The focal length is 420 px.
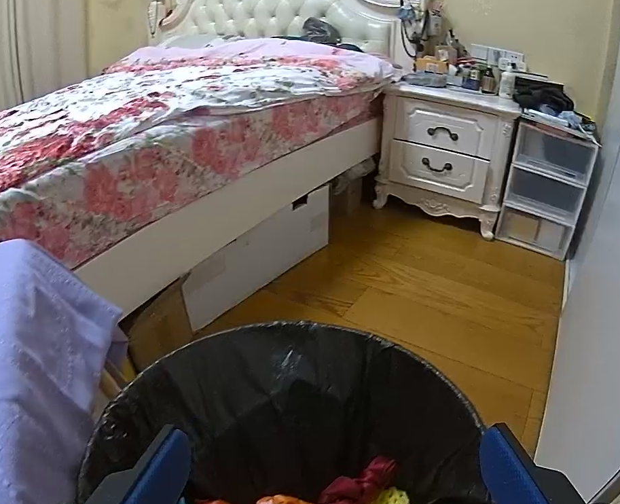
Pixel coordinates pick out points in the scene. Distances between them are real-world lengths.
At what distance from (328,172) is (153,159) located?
0.759 metres

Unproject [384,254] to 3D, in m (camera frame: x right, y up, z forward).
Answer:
(0.271, -0.006, 1.515)

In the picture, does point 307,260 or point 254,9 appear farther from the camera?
point 254,9

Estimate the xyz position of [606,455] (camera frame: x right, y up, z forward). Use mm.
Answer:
(356, -229, 363)

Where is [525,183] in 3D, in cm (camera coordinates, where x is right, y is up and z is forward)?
(83.7, 29.9, 149.0)

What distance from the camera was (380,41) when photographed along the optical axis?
1840 millimetres

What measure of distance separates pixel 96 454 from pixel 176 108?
0.800 m

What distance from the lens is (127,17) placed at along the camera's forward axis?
268.5cm

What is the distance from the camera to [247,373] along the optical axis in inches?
12.60

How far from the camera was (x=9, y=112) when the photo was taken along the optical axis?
1.388m

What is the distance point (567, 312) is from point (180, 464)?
4.294ft

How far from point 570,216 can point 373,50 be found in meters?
1.181

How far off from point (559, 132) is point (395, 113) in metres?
0.644

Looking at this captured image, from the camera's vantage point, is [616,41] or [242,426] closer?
[242,426]

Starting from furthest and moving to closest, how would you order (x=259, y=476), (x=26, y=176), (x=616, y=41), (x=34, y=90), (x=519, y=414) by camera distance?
1. (x=34, y=90)
2. (x=616, y=41)
3. (x=519, y=414)
4. (x=26, y=176)
5. (x=259, y=476)

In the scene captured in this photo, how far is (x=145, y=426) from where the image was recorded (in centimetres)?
27.7

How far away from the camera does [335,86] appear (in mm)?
1297

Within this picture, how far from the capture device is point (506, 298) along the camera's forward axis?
1.287 m

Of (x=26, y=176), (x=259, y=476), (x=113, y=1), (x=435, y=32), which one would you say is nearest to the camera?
(x=259, y=476)

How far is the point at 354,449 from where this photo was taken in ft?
1.046

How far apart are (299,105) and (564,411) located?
3.386 feet

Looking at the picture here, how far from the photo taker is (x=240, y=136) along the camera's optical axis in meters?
1.007

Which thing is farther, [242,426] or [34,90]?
[34,90]
